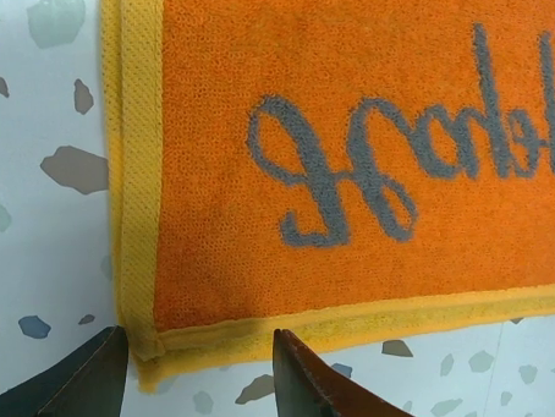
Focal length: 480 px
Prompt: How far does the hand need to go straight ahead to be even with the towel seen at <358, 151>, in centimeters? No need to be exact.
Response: About 4 cm along the axis.

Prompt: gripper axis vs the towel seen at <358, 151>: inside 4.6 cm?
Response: no

